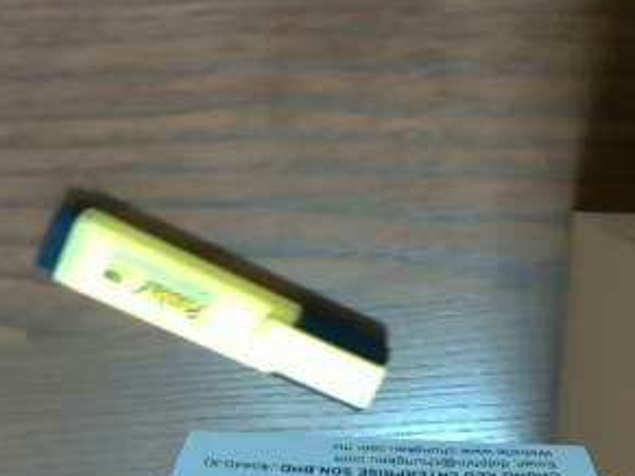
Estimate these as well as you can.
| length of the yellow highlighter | 0.12 meters |
